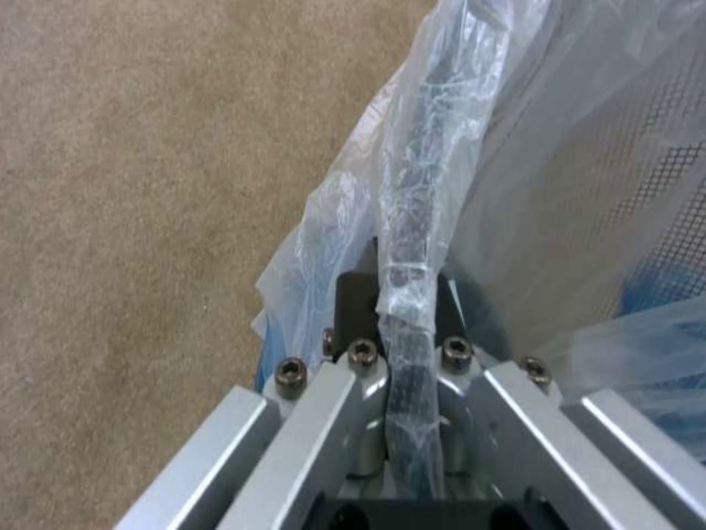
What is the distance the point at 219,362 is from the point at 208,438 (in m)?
0.316

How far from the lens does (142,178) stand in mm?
409

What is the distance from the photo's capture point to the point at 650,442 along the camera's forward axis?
6.9 cm

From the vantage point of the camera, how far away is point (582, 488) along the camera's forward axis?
6.1 cm

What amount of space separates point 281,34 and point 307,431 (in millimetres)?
523

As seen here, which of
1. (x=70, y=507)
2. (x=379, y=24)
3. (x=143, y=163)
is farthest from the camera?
(x=379, y=24)

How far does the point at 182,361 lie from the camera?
360 millimetres

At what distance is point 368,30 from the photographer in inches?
21.27

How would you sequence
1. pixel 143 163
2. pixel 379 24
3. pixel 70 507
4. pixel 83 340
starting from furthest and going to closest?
pixel 379 24 > pixel 143 163 > pixel 83 340 > pixel 70 507

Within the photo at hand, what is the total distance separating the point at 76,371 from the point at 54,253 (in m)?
0.100

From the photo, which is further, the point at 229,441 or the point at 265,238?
the point at 265,238

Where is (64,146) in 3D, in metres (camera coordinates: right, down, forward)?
(-0.329, -0.104, 0.404)

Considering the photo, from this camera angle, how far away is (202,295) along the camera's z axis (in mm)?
383

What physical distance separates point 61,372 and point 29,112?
0.239 m

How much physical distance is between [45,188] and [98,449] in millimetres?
223

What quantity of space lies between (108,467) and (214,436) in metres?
0.335

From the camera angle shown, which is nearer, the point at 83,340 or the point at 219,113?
the point at 83,340

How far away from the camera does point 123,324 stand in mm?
360

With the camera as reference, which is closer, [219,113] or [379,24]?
[219,113]

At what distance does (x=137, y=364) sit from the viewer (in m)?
0.352

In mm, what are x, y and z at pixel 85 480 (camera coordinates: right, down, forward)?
(-239, 141, 317)

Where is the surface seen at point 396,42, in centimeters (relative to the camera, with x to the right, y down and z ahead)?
(6.5, -25.7, 54.3)

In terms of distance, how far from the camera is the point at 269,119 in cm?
46.3
